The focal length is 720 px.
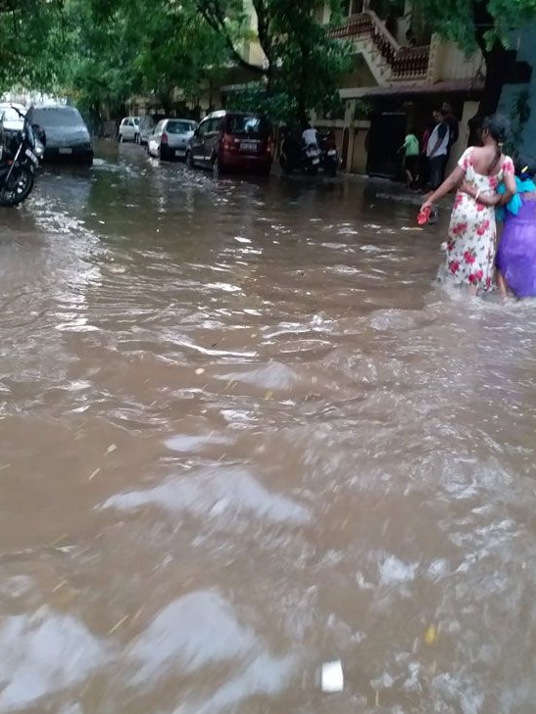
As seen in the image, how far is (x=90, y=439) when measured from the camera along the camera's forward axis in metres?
3.44

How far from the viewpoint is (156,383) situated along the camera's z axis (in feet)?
13.7

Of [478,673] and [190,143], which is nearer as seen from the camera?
[478,673]

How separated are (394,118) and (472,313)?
55.1ft

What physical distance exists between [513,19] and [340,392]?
860cm

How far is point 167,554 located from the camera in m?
2.62

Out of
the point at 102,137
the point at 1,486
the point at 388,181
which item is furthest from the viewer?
the point at 102,137

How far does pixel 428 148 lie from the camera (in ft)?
48.4

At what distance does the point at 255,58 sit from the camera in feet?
107

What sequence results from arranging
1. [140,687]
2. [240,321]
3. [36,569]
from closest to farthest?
[140,687] → [36,569] → [240,321]

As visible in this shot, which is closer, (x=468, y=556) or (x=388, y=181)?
(x=468, y=556)

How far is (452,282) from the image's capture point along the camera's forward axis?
6545 millimetres

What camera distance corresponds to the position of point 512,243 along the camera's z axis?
19.7 ft

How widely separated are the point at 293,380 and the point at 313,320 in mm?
1417

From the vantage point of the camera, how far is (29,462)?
320 centimetres

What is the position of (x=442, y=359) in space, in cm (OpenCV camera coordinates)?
(115, 2, 479)

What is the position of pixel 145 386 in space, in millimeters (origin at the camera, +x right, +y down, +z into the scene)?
(-699, 168, 4134)

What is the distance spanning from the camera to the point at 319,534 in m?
2.79

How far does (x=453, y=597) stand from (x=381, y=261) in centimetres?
614

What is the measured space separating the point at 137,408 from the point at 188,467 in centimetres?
71

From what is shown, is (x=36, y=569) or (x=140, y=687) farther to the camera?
(x=36, y=569)

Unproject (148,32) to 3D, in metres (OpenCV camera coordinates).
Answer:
(-3.63, -9.86, 21.80)

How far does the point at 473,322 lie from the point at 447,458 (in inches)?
97.8
